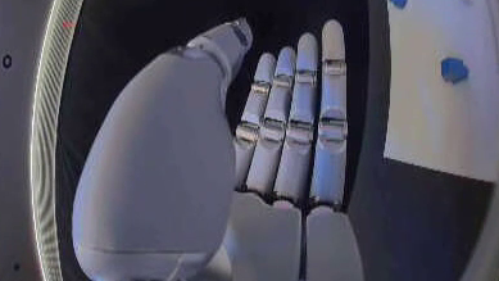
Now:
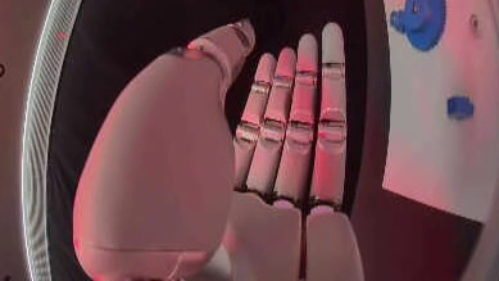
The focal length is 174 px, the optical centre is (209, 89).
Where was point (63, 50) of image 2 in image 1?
[69, 39]
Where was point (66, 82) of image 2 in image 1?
[72, 70]
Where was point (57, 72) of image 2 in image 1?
[63, 60]
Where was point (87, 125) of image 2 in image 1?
[95, 110]
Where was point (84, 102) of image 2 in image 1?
[91, 88]
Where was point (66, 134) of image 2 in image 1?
[74, 120]
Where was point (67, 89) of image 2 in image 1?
[74, 76]
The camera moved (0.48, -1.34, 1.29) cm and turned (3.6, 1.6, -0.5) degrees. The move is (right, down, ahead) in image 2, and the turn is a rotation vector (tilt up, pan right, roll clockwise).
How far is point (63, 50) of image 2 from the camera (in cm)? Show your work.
In image 1: (69, 39)
Lens distortion: too large to triangulate
Depth ≈ 93.0 cm
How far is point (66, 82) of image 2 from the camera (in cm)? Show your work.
In image 1: (72, 70)
Lens distortion: too large to triangulate
Depth ≈ 87.6 cm
